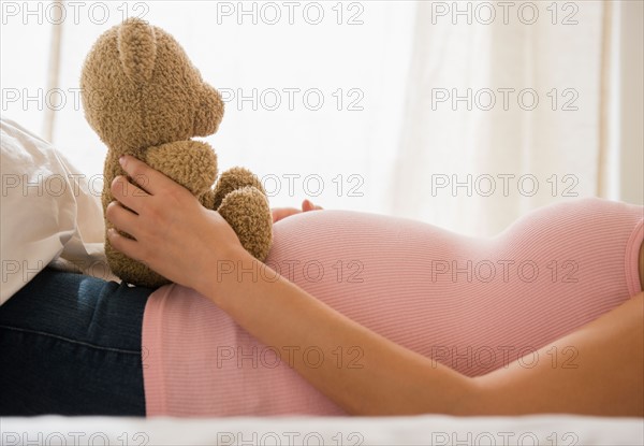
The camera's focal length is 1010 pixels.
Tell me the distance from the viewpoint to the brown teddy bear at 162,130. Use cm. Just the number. 87.5
